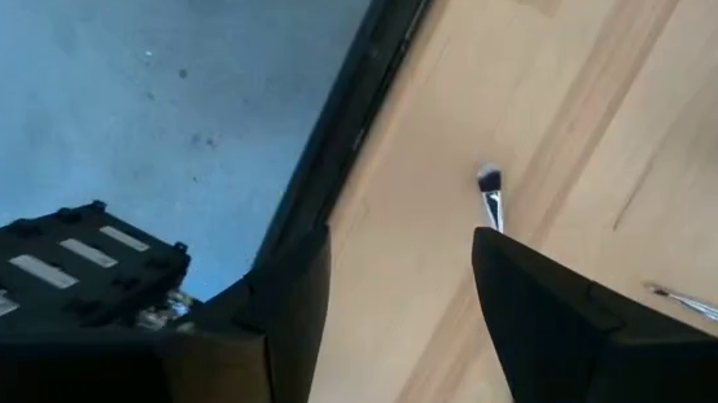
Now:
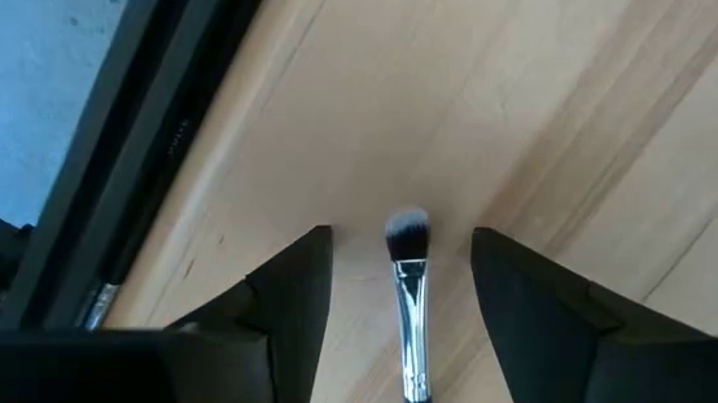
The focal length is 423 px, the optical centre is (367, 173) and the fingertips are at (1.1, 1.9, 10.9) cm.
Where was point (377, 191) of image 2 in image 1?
[471, 155]
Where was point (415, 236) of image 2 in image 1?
[493, 178]
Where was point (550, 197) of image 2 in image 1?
[564, 150]
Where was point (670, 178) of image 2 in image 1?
[630, 131]
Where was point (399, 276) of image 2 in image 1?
[486, 201]
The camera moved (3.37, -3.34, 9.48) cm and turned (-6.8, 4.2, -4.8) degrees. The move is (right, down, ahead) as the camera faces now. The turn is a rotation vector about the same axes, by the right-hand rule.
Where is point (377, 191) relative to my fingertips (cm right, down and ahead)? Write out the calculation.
In image 1: (471, 155)
Lens distortion: small
With the camera's turn undone = (471, 155) rotated by (6.8, -4.2, 4.8) degrees = (443, 112)
Parallax in y = 112 - 191 = -79 px
Pixels from centre = 112 - 173 = -61 px
Depth = (focal length * move down - pixels from centre * move ahead) / parallax = (423 * (-3.34) - (-61) * 9.48) / (-79) = (-1412.82 - (-578.28)) / (-79) = -834.54 / (-79) = 10.6 cm
Right of the camera = (x - centre x) * depth / focal length = (377 - 367) * 10.6 / 423 = 0.3 cm
Down from the camera = (y - centre y) * depth / focal length = (191 - 173) * 10.6 / 423 = 0.5 cm
Offset = (right, down, depth) - fingertips = (0.3, 0.5, 10.6) - (1.1, 1.9, 10.9) = (-0.8, -1.4, -0.3) cm
Between the fingers? maybe
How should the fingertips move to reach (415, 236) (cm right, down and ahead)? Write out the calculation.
In image 1: (493, 178)
Lens distortion: small
With the camera's turn undone = (493, 178) rotated by (6.8, -4.2, 4.8) degrees = (462, 137)
Parallax in y = 137 - 236 = -99 px
Pixels from centre = 137 - 173 = -36 px
Depth = (focal length * move down - pixels from centre * move ahead) / parallax = (423 * (-3.34) - (-36) * 9.48) / (-99) = (-1412.82 - (-341.28)) / (-99) = -1071.54 / (-99) = 10.8 cm
Right of the camera = (x - centre x) * depth / focal length = (415 - 367) * 10.8 / 423 = 1.2 cm
Down from the camera = (y - centre y) * depth / focal length = (236 - 173) * 10.8 / 423 = 1.6 cm
Offset = (right, down, depth) - fingertips = (1.2, 1.6, 10.8) - (1.1, 1.9, 10.9) = (0.1, -0.3, -0.1) cm
Between the fingers? yes
